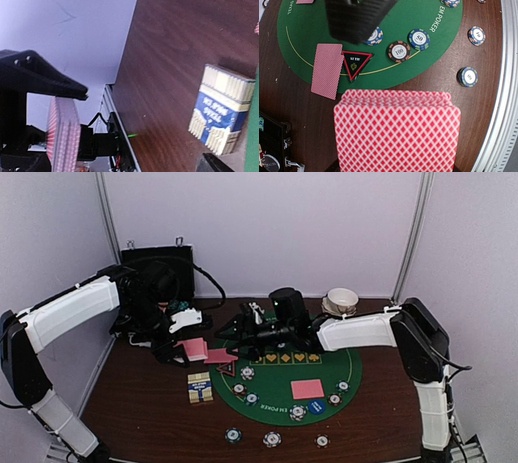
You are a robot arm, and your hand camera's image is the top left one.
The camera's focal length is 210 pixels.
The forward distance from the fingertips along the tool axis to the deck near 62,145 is 2.8 centimeters.
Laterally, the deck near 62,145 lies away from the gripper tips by 3.9 centimeters to the left.
